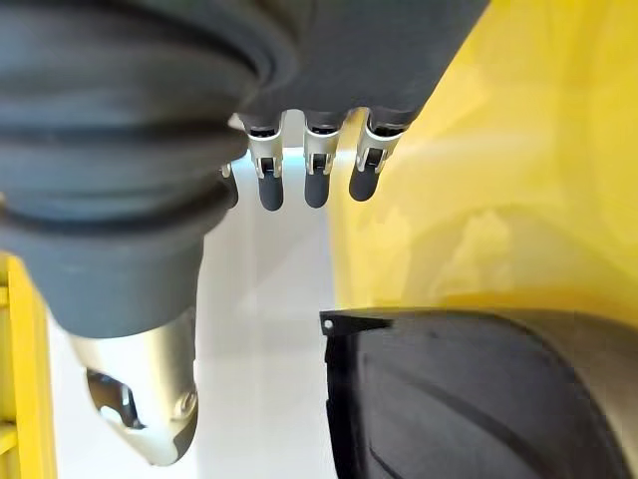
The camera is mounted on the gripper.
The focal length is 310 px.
What is the depth value of point <465, 38>?
1) 14.1 centimeters 2) 6.7 centimeters 3) 1.5 centimeters 4) 3.2 centimeters
=> 2) 6.7 centimeters
Please report the distance between the lens and point <126, 281>.
1) 23.3 centimeters 2) 6.3 centimeters 3) 12.1 centimeters
=> 2) 6.3 centimeters
depth of point <465, 195> relative to point <382, 70>, how much more
1) 1.8 centimeters 2) 6.3 centimeters 3) 3.3 centimeters 4) 11.8 centimeters
=> 4) 11.8 centimeters
Between point <565, 264> and point <485, 116>, which is further from where the shot was taken?
1) point <565, 264> 2) point <485, 116>
=> 2) point <485, 116>
From the camera, how far is point <469, 459>?
1) 27.3 centimeters 2) 7.7 centimeters 3) 51.2 centimeters 4) 14.5 centimeters
=> 4) 14.5 centimeters
Report the point-to-point distance between point <465, 195> and point <485, 116>.
1) 4.4 centimeters 2) 0.5 centimeters 3) 2.1 centimeters 4) 1.0 centimeters
=> 1) 4.4 centimeters
Please compute the straight-line distance between point <469, 459> and point <465, 38>.
1) 9.7 centimeters 2) 16.6 centimeters
=> 2) 16.6 centimeters
